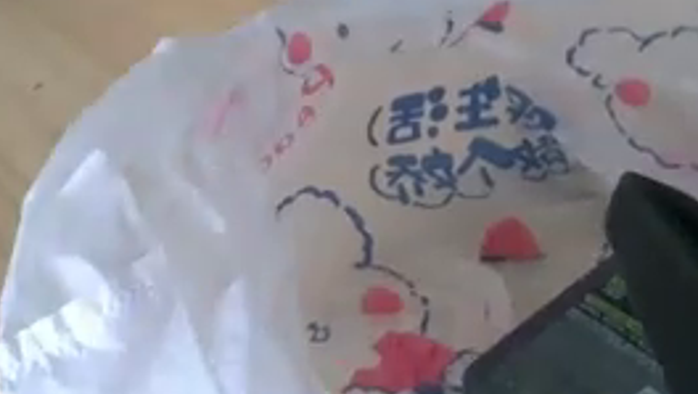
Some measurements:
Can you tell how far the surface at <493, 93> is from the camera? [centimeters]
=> Around 37.8 centimeters.
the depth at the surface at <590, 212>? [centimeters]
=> Around 38.0 centimeters.
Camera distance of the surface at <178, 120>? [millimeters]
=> The depth is 219 millimeters.
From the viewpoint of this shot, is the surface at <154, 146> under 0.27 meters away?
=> yes
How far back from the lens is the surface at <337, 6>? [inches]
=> I'd estimate 11.0 inches.
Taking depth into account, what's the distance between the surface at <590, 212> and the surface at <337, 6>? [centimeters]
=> 15.9 centimeters or so.
